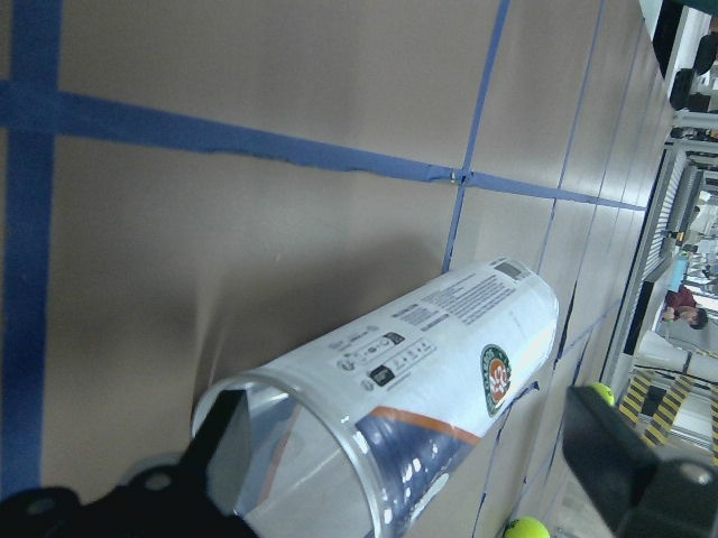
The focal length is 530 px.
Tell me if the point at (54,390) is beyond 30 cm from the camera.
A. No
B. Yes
A. No
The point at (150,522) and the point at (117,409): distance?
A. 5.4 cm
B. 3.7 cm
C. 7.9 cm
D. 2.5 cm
C. 7.9 cm
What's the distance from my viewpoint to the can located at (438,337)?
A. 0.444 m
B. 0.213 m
B. 0.213 m
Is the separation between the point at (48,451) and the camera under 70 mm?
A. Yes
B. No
B. No
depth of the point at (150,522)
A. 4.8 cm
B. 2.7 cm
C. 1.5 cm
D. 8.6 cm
D. 8.6 cm
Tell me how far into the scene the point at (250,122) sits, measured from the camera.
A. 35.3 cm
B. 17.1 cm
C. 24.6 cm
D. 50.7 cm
B. 17.1 cm
